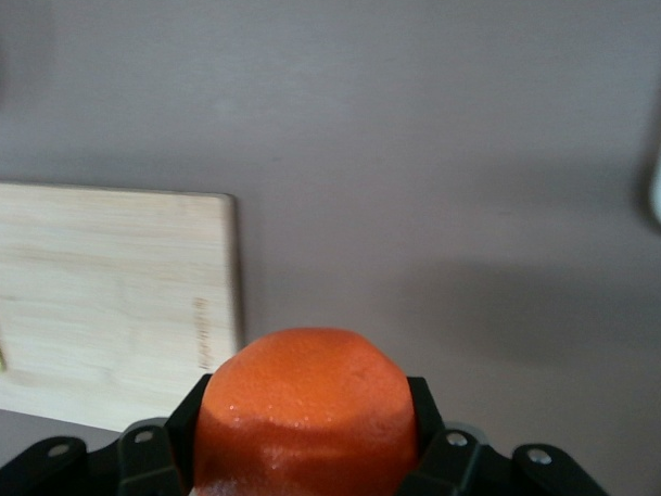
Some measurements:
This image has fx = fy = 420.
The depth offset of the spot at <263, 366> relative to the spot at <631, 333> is -14.4cm.
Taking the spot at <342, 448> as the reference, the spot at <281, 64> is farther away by 17.1cm.
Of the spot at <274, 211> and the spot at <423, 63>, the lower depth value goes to the spot at <423, 63>.
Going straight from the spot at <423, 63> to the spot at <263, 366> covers 22.2cm.
